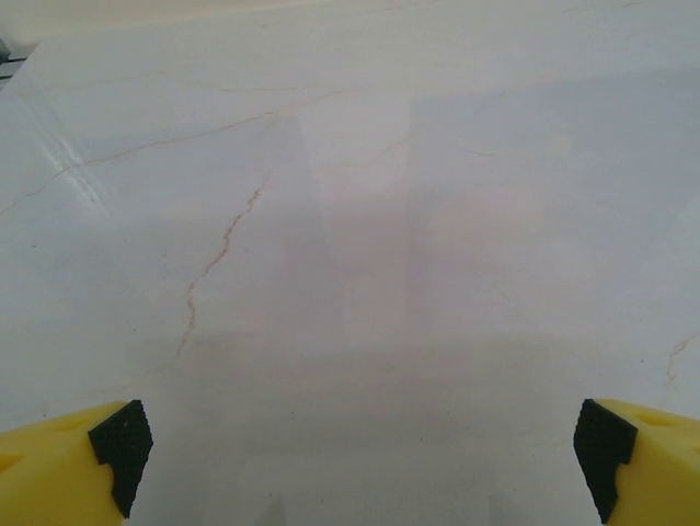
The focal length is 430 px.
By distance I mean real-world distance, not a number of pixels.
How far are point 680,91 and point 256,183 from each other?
24.2cm

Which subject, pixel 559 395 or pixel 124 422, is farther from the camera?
pixel 559 395

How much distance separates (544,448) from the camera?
0.456ft

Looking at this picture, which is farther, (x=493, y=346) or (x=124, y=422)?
(x=493, y=346)

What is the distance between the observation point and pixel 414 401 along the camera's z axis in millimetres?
153

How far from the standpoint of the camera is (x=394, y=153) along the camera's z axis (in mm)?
233

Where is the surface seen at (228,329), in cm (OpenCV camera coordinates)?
(-5.0, 2.7, 17.8)

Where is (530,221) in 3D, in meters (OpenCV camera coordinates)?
(0.082, -0.019, 0.195)

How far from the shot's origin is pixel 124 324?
0.607ft

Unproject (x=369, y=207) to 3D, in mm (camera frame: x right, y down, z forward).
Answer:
(10, -27, 211)

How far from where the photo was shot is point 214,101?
0.933 ft

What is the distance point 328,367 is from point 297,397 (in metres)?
0.02

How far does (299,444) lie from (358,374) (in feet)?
0.10

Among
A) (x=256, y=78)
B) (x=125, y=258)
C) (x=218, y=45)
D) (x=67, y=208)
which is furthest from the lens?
(x=218, y=45)

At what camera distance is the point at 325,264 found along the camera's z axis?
19.3cm

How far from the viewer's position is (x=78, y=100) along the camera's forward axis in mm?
305

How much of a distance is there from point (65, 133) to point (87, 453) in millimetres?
276

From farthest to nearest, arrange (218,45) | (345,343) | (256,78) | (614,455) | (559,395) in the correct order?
(218,45), (256,78), (345,343), (559,395), (614,455)

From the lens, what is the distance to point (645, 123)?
0.23m

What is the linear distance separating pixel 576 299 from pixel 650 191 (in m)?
0.07

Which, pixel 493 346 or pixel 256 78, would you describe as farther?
pixel 256 78

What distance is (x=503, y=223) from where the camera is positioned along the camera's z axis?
0.643 ft

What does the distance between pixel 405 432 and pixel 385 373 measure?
2.2cm
